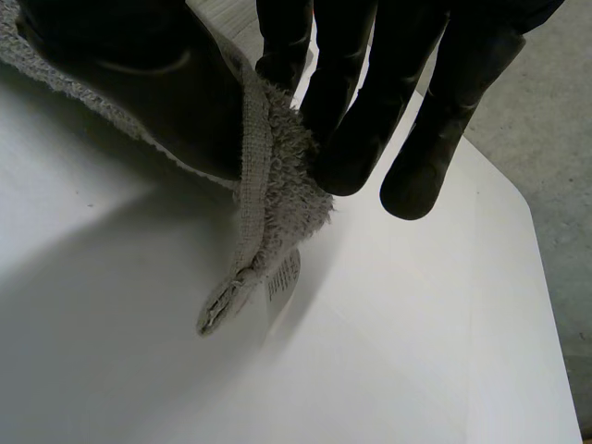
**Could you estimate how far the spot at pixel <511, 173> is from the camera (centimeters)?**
Seen from the camera, the spot at pixel <511, 173> lies at a depth of 63.6cm.

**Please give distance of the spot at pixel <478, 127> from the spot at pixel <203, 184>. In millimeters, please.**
The spot at pixel <203, 184> lies at a distance from the spot at pixel <478, 127> of about 588mm.

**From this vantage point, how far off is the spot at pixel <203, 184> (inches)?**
The range from the camera to the spot at pixel <203, 184> is 7.3in.

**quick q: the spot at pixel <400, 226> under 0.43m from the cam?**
yes

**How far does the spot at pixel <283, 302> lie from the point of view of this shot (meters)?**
The depth of the spot at pixel <283, 302> is 0.181m.

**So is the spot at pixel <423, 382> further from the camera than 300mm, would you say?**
no

